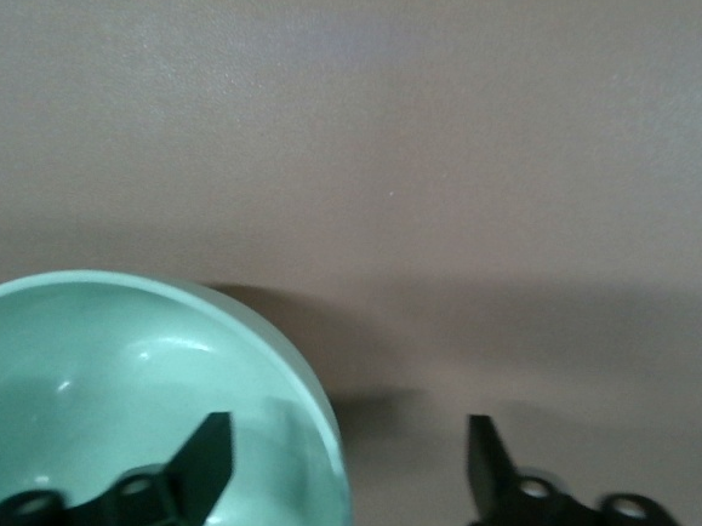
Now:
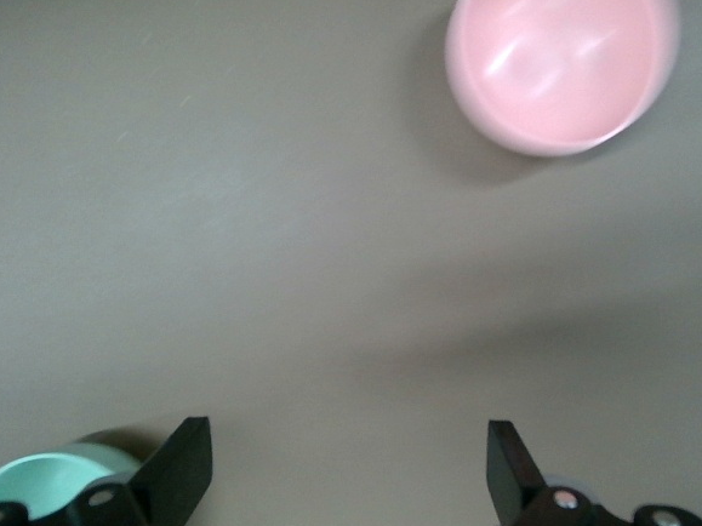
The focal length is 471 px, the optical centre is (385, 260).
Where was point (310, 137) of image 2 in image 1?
out of view
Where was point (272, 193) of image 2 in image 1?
out of view
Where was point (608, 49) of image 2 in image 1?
out of view
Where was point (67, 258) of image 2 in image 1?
out of view
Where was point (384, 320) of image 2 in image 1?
out of view
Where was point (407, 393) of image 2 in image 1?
out of view
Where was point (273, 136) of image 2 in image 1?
out of view
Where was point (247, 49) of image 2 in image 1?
out of view
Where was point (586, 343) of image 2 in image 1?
[188, 249]
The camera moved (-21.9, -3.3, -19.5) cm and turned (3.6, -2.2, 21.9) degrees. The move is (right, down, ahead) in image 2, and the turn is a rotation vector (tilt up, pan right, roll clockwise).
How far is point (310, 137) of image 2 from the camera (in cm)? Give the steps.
Same point in image 1: out of view, so can't triangulate
Depth by eye ≈ 36.0 cm
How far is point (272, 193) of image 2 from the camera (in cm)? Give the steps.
Same point in image 1: out of view, so can't triangulate
Depth by eye ≈ 36.5 cm
